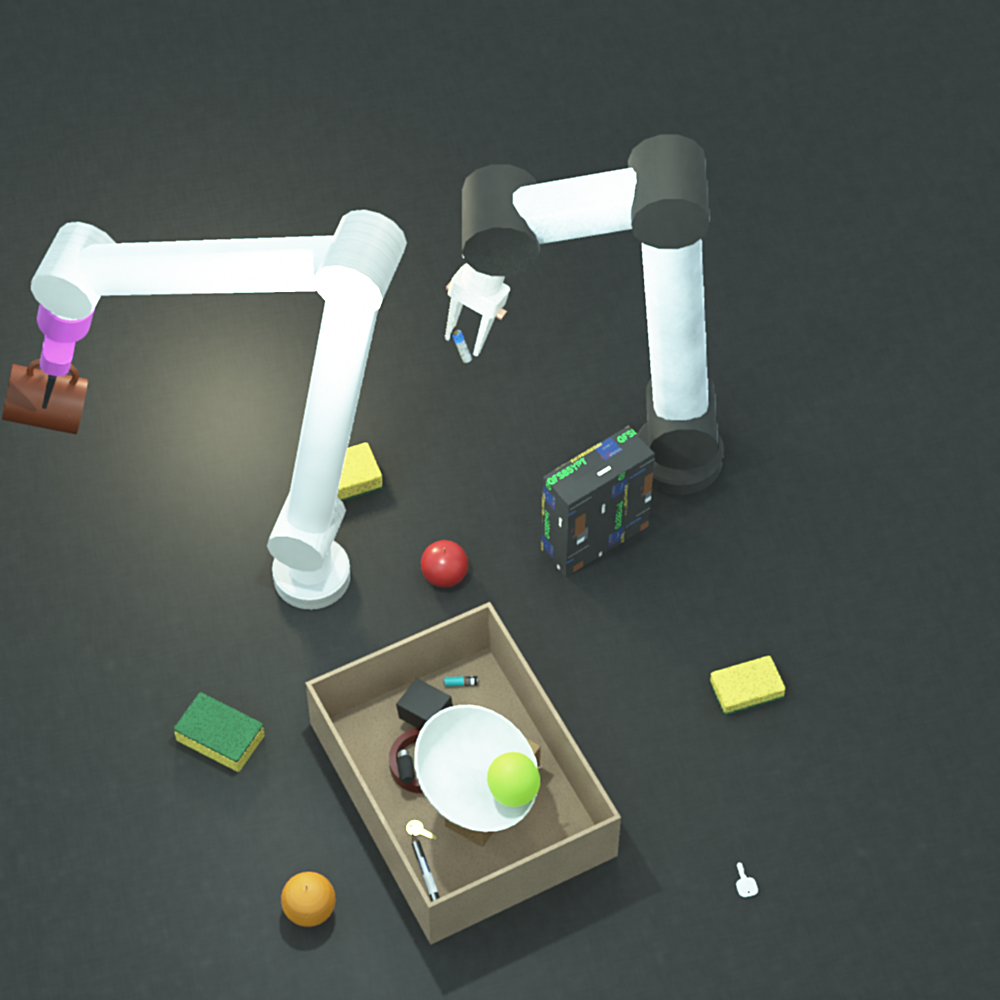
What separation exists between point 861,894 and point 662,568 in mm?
612

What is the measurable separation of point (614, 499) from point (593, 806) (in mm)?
483

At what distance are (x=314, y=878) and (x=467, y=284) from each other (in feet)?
2.874

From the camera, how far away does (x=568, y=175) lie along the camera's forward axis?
433.8 cm

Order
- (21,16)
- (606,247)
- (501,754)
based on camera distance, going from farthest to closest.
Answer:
(21,16), (606,247), (501,754)

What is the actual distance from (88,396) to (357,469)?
47.7 cm

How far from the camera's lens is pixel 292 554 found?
3.732 m

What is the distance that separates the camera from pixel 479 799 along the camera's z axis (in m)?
3.567

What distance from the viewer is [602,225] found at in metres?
3.476

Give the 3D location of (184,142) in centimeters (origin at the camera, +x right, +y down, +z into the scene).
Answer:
(-55.2, -62.5, 438.0)

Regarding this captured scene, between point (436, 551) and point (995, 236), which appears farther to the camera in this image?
point (995, 236)

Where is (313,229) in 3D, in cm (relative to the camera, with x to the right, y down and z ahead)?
(-31.8, -46.1, 426.8)

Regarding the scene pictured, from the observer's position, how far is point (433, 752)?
3.566 metres

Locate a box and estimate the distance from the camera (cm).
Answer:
[596, 500], 375.2 cm

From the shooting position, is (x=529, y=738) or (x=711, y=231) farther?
(x=711, y=231)

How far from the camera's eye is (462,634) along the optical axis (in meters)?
3.726

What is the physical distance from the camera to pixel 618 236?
4260mm

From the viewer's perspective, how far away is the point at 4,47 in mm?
4509

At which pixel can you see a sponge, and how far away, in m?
[747, 685], 3.731 m
